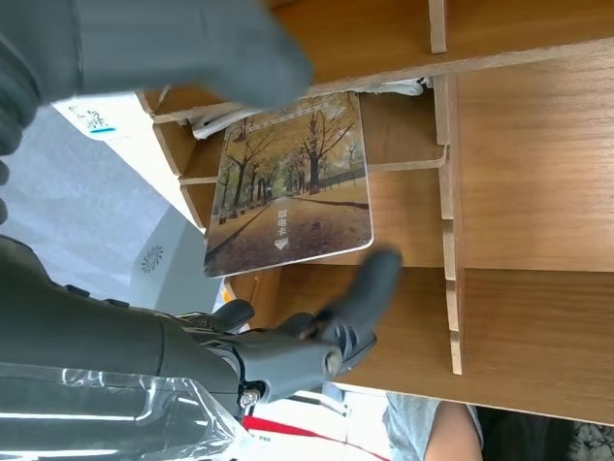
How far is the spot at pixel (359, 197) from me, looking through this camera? About 11.7 cm.
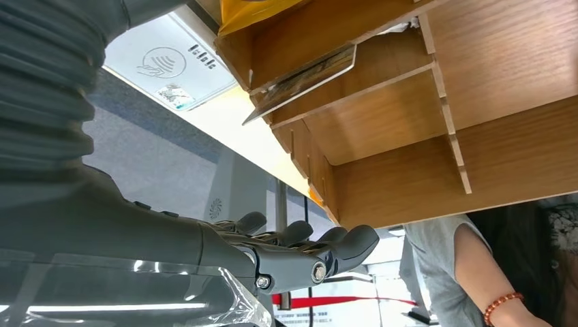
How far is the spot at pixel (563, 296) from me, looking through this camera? About 37.9 cm.
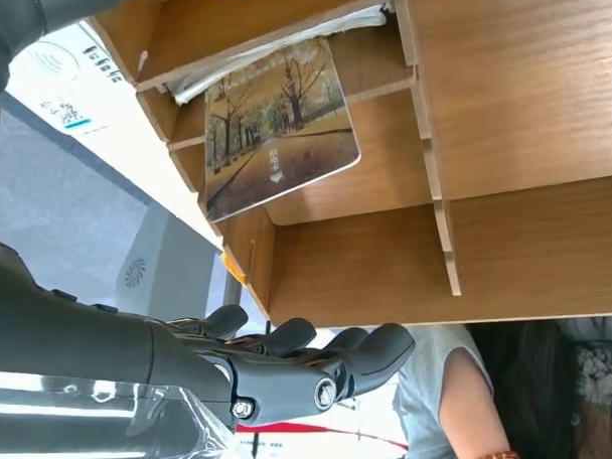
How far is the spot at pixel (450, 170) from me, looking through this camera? About 20.4 cm.
